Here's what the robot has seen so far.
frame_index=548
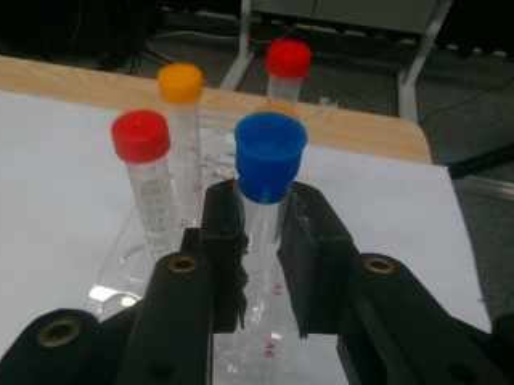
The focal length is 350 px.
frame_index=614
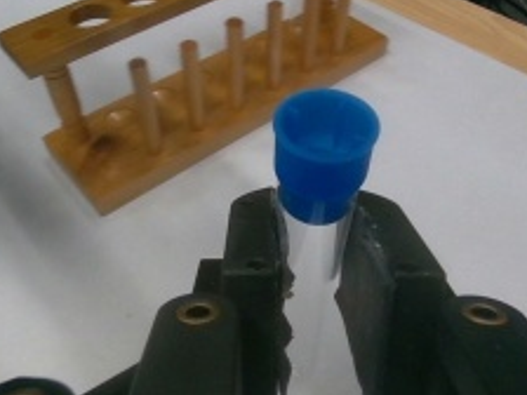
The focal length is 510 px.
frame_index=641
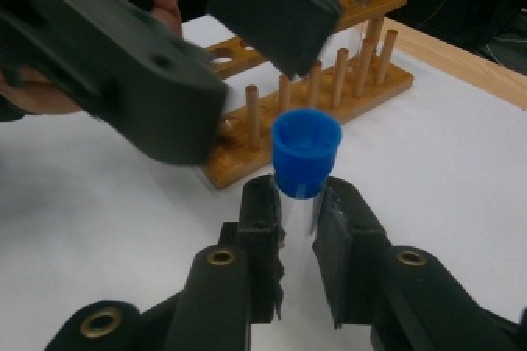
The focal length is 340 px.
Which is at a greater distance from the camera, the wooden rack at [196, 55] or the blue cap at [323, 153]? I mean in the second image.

Between the wooden rack at [196, 55] and the blue cap at [323, 153], the more distant from the lens is the wooden rack.

